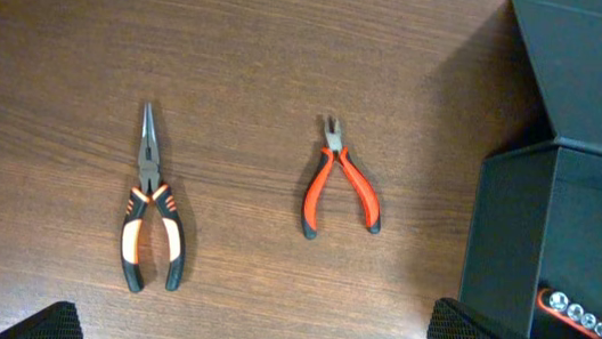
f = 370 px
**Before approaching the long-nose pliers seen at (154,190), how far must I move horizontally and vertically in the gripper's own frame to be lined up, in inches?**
3.5 inches to the left and 2.8 inches down

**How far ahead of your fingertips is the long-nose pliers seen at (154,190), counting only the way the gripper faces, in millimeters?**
about 219 millimeters

